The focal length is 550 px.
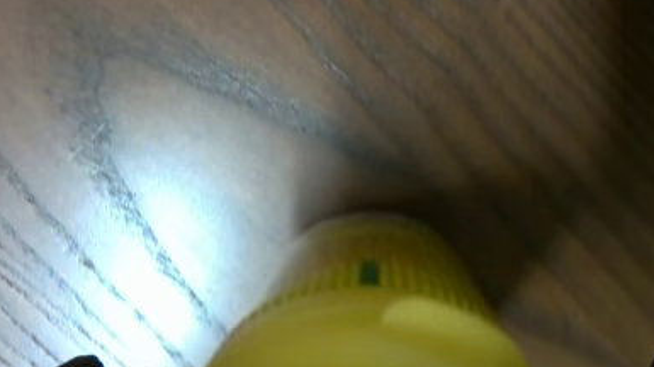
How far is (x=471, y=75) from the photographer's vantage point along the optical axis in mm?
148

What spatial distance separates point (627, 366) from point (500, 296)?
0.142 feet

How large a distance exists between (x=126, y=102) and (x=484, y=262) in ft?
0.36

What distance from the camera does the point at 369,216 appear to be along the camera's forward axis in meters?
0.15

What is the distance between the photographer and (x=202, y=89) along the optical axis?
154mm

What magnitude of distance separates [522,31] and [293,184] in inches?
2.95

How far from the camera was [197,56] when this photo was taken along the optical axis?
15.4cm

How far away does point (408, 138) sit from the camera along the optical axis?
0.495ft

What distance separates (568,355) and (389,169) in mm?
75

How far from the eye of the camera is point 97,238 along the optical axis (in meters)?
0.16

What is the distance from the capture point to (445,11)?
5.77 inches

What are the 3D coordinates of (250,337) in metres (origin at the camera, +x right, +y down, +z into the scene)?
(-0.010, 0.021, 0.075)

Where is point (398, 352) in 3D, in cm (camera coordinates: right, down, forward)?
(0.9, 2.0, 6.6)

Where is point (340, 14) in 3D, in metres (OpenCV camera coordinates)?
(0.004, -0.045, 0.149)

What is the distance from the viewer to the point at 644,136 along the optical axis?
14.5 cm

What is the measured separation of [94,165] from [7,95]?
1.19 inches

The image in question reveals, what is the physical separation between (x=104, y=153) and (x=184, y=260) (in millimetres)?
37

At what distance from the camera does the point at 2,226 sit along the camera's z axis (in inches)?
6.45
